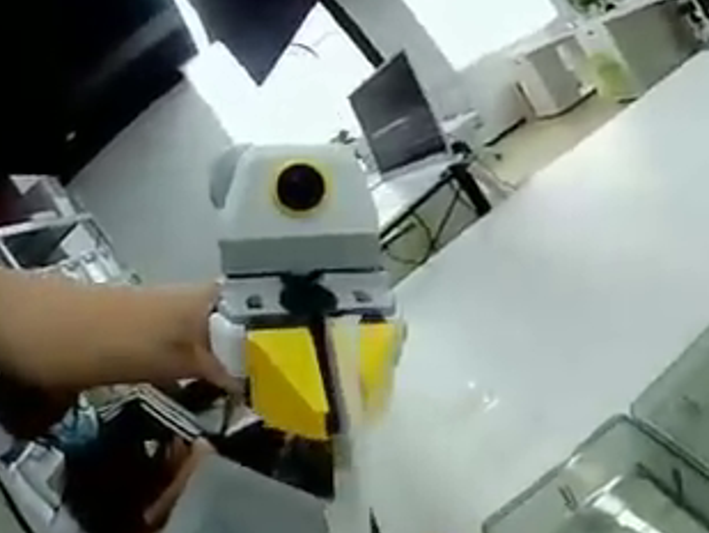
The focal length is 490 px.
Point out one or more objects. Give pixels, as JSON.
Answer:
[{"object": "transparent hinged plastic box", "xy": [705, 492]}]

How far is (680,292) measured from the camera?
37.6 cm

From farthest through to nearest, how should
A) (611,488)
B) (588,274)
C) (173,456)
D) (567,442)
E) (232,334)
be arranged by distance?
(173,456)
(588,274)
(567,442)
(611,488)
(232,334)

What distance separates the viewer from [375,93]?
1063 millimetres

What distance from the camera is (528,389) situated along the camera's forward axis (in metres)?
0.414

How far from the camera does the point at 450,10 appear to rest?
14.376 feet

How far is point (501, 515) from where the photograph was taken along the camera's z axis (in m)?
0.258

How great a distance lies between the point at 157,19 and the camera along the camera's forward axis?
11.275 feet

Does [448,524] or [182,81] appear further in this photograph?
[182,81]

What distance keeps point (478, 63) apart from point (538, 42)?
0.681 m

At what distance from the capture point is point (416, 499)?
381 millimetres

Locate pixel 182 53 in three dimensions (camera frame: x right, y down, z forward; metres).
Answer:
(-1.623, -2.082, 4.134)

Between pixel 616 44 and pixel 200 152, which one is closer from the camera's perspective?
pixel 616 44

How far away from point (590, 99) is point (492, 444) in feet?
15.296

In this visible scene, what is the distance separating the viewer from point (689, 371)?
262 millimetres

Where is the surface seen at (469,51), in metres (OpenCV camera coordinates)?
(1.143, -2.197, 4.474)

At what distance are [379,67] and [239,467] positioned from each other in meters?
0.874

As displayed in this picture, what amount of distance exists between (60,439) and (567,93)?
4.754 meters
